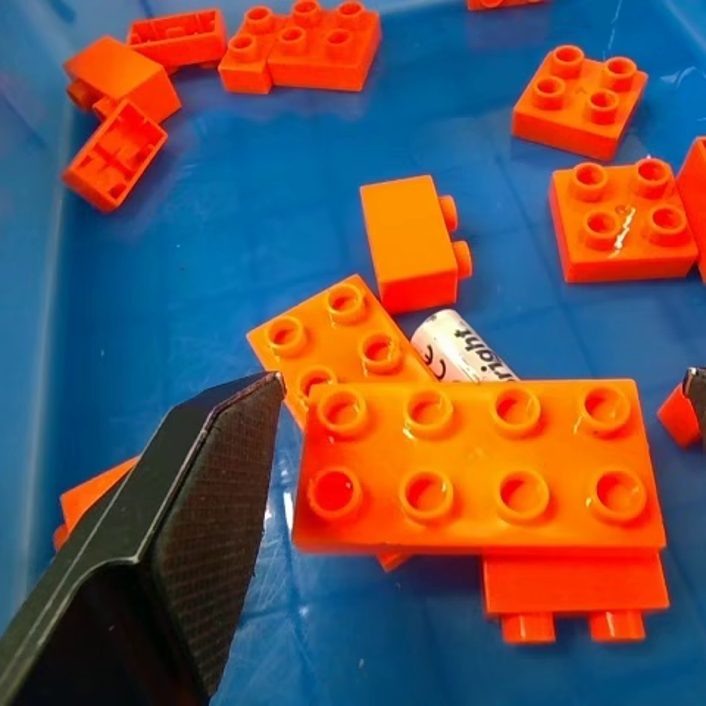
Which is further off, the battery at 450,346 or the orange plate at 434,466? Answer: battery
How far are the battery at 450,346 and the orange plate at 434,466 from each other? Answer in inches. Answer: 1.4
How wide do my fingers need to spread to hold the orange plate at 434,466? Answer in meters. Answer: 0.029
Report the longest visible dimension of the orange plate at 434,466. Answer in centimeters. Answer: 6.0
